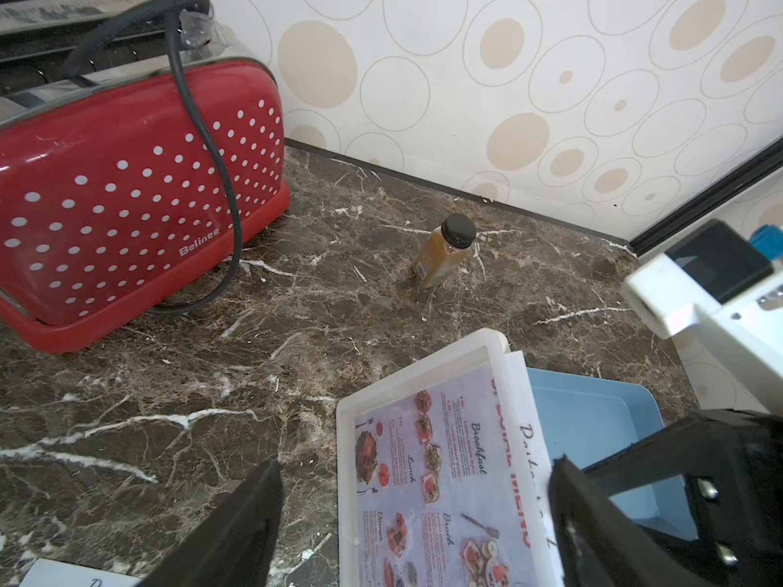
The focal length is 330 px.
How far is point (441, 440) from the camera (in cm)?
22.5
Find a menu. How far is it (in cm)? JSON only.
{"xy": [439, 502], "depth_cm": 21.6}
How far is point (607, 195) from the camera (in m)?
0.675
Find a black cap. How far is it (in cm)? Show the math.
Position in the image: (458, 229)
Endpoints: (446, 218), (471, 243)
Span in pixels = √((471 − 446)² + (243 − 218)²) = 35 px
True span ≈ 4.2 cm
Distance from the camera = focal length × true span / span in pixels = 330 × 4.2 / 35 = 39.6 cm
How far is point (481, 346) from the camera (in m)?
0.215
